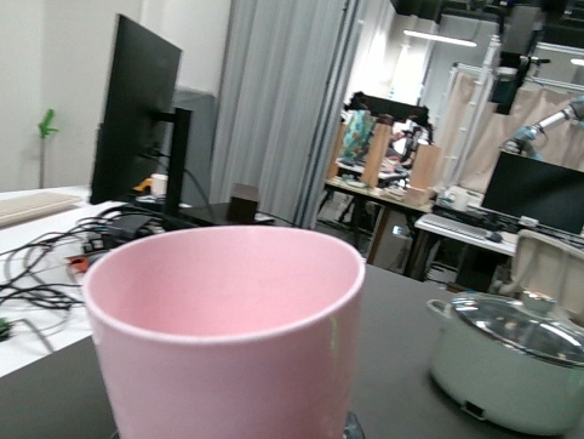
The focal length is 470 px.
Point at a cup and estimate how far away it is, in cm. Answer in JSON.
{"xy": [224, 326], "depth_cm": 15.1}
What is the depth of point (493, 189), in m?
2.519
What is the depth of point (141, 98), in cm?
91.0
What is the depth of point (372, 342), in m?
0.889
